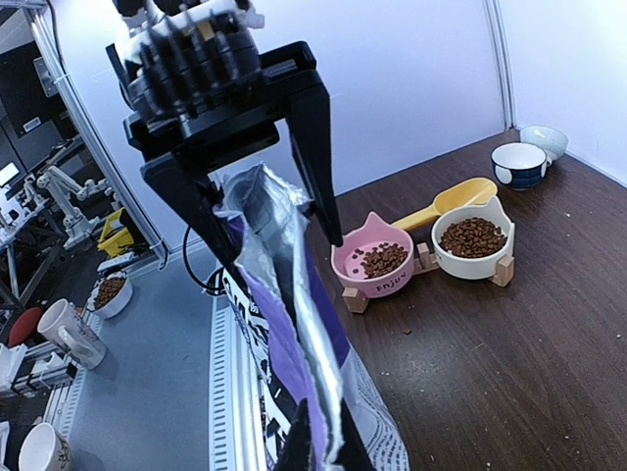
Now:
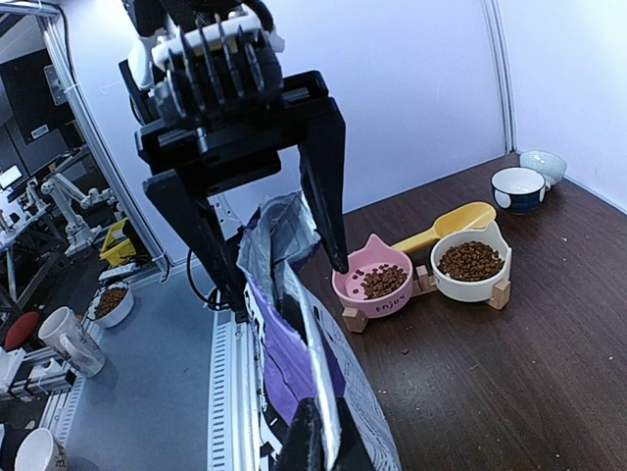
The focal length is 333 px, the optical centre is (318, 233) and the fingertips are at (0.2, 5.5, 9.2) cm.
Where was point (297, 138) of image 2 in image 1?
[283, 113]
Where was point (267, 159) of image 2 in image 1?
[263, 132]
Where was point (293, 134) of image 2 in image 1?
[279, 110]
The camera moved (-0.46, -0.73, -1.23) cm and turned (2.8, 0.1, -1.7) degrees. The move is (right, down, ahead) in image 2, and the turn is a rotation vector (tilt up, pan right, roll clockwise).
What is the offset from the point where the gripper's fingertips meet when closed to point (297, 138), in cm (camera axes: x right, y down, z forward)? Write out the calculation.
Match in image 1: (283, 113)
Lens distortion: too large to triangulate
Depth ~ 16.4 cm
Right of the camera = (x - centre x) * depth / focal length = (297 - 318) * 16.4 / 333 = -1.0 cm
Down from the camera = (y - centre y) * depth / focal length = (138 - 233) * 16.4 / 333 = -4.7 cm
Offset = (right, down, depth) - fingertips = (-1.0, -4.7, 16.4) - (0.2, 5.5, 9.2) = (-1.2, -10.2, 7.2) cm
Is that point where the fingertips would close? no
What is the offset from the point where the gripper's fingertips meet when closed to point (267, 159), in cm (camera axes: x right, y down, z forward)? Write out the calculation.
Match in image 1: (263, 132)
Lens distortion: too large to triangulate
Depth ~ 19.0 cm
Right of the camera = (x - centre x) * depth / focal length = (267 - 318) * 19.0 / 333 = -2.9 cm
Down from the camera = (y - centre y) * depth / focal length = (159 - 233) * 19.0 / 333 = -4.2 cm
Offset = (right, down, depth) - fingertips = (-2.9, -4.2, 19.0) - (0.2, 5.5, 9.2) = (-3.1, -9.7, 9.8) cm
Is that point where the fingertips would close? no
